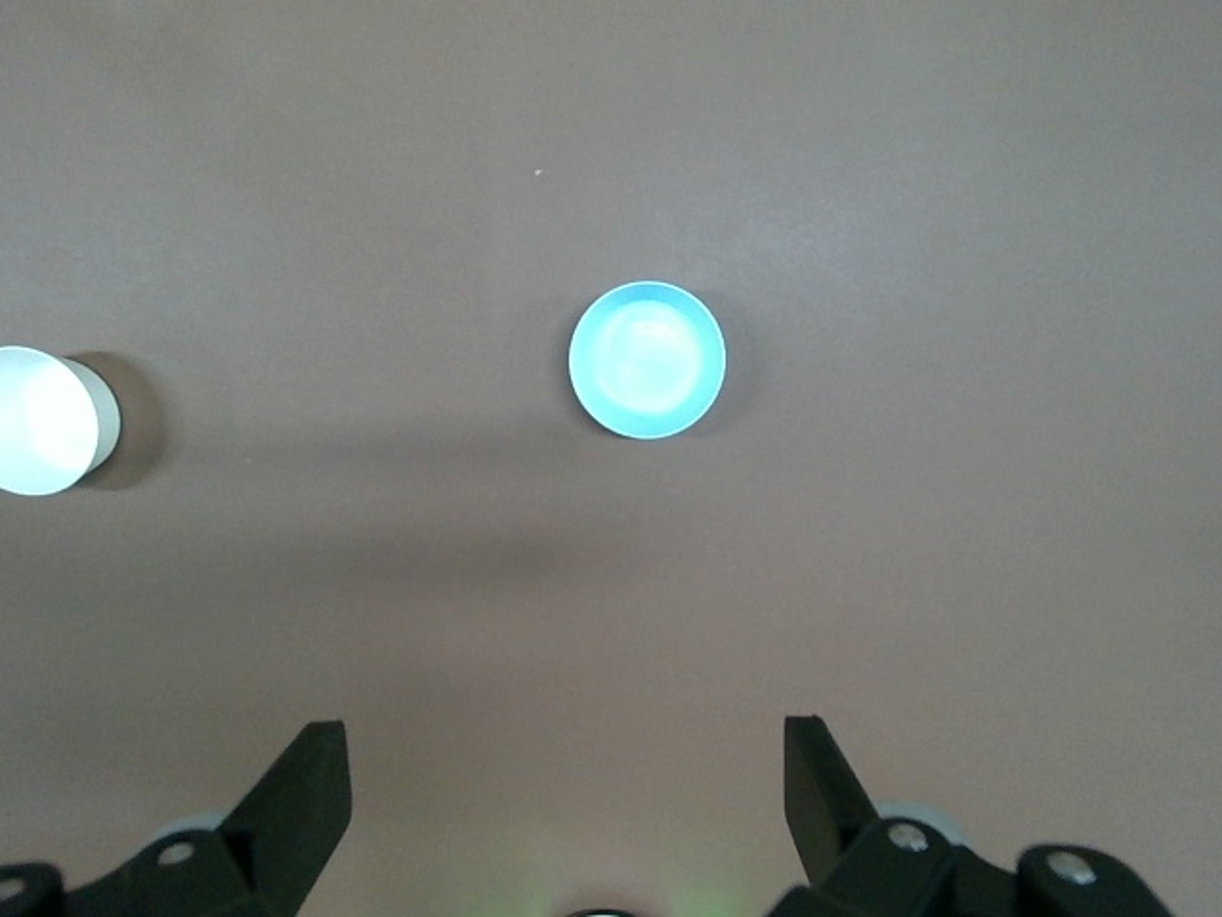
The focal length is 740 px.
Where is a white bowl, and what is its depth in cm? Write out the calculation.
Pixel: (41, 421)
Opposite edges: (61, 358), (61, 491)
Apparent size = 491 - 358 = 133 px
True size ≈ 10.5 cm
Depth = focal length * true size / apparent size = 740 * 10.5 / 133 = 58.4 cm
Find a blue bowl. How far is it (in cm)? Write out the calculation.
Pixel: (650, 358)
Opposite edges: (568, 360), (726, 360)
Apparent size = 726 - 568 = 158 px
True size ≈ 12.4 cm
Depth = focal length * true size / apparent size = 740 * 12.4 / 158 = 58.1 cm
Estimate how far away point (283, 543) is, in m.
0.645
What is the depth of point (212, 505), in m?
0.641
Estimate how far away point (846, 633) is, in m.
0.642
